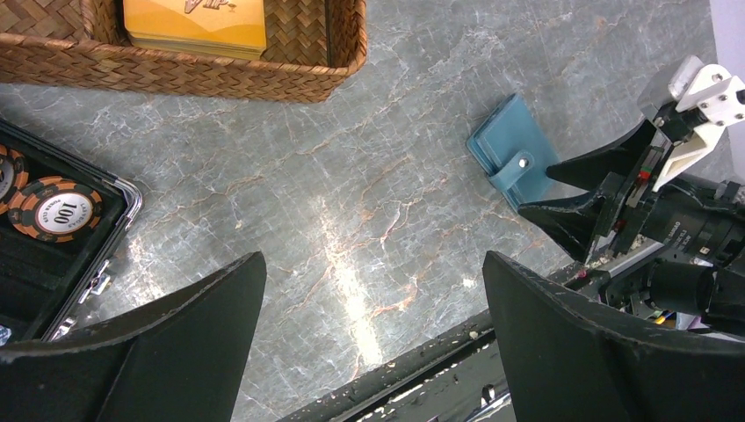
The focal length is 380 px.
Operator: Which way in the image, up or down, should the robot move the wicker tray at <66, 47> to put it at the orange-and-black striped poker chip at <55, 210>?
Robot: down
Operator: State whether the fingertips appear to the right or left of the wicker tray at <66, 47> in the image.
Robot: right
Operator: Seen in this image, does the orange-and-black striped poker chip lie right or left of the gripper?
Robot: left
